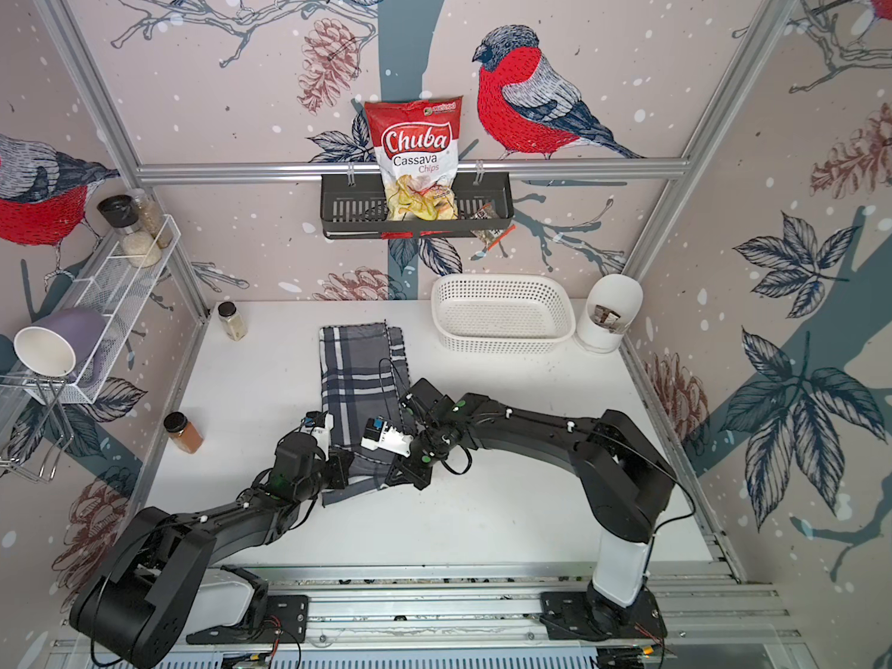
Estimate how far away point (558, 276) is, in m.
1.219
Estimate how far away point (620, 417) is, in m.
0.524
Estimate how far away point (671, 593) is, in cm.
78.3
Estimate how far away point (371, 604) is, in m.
0.773
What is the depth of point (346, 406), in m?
1.017
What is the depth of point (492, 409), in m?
0.647
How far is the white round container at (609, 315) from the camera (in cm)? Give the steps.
Real size: about 20.4 cm
Edge pixels: (599, 355), (619, 275)
Size in pixels = sqrt((619 - 599)^2 + (355 - 275)^2) = 82 px
Focal length: about 430 px
Distance = focal length * real size / size in pixels = 430 * 20.4 / 82 = 107.0 cm
